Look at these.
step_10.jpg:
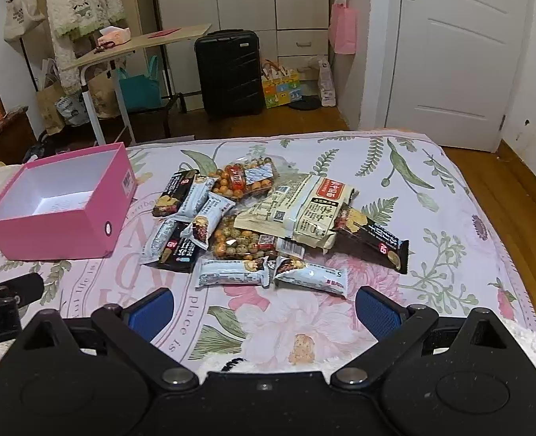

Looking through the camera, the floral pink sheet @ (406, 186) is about 52 cm away.
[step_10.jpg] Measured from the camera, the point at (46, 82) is 140 cm away.
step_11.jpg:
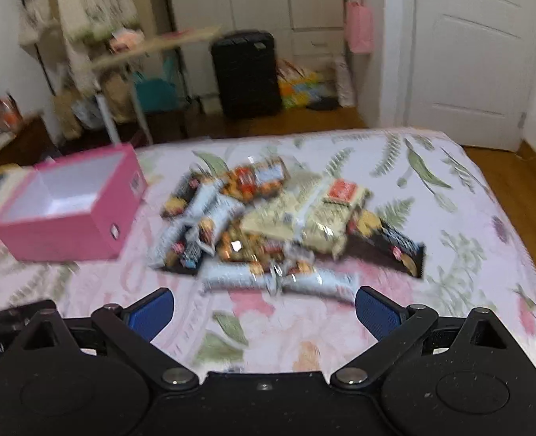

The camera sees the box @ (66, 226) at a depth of 39 cm.
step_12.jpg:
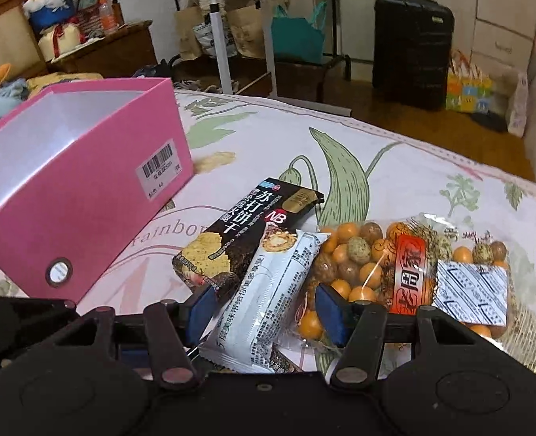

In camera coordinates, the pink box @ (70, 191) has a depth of 17 cm.
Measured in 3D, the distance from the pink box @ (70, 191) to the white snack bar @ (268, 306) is 16 cm.
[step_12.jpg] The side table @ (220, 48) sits 83 cm from the camera.
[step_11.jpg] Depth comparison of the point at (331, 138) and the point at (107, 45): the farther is the point at (107, 45).
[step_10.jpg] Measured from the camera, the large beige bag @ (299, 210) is 42 cm away.
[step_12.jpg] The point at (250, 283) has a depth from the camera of 16 cm.
